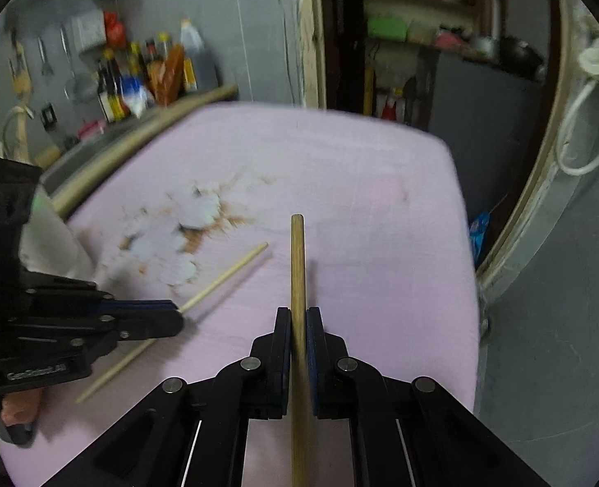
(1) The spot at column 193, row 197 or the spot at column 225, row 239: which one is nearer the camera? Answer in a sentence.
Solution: I'd say the spot at column 225, row 239.
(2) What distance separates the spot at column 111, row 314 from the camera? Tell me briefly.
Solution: About 0.107m.
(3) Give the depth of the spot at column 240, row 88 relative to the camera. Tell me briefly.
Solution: Depth: 0.646m.
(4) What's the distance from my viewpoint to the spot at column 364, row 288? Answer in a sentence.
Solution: It's about 0.159m away.
